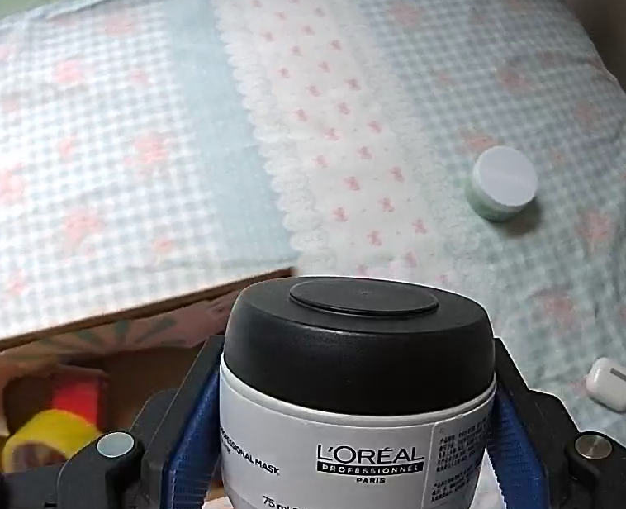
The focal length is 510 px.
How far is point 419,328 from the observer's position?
0.268 ft

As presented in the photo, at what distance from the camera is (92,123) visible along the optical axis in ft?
1.704

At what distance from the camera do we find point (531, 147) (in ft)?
1.818

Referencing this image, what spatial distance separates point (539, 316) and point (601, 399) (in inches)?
4.45

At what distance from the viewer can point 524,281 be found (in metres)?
0.501

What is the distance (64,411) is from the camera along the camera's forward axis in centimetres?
38.0

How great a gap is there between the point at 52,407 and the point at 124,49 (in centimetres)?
41.6

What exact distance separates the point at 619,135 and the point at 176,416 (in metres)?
0.684

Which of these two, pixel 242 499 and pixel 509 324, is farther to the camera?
pixel 509 324

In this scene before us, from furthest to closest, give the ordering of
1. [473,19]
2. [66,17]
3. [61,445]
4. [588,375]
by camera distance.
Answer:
1. [473,19]
2. [66,17]
3. [588,375]
4. [61,445]

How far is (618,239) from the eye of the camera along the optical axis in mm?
517

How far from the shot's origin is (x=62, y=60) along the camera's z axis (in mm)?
541

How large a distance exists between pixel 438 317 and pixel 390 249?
0.418 m

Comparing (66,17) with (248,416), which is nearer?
(248,416)

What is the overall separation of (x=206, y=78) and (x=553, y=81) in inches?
17.66

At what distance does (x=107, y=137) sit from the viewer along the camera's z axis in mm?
515

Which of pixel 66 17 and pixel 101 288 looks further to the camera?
pixel 66 17

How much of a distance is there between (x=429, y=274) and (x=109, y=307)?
314 mm

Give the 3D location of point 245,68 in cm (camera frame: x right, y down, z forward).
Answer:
(-8.1, -21.4, 55.9)

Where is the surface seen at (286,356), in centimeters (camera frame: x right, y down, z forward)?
(-0.4, 1.6, 8.0)

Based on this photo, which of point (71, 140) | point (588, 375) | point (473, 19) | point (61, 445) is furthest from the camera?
point (473, 19)

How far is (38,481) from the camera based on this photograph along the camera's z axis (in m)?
0.074

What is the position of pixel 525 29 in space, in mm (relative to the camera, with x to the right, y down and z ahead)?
(297, -316, 621)
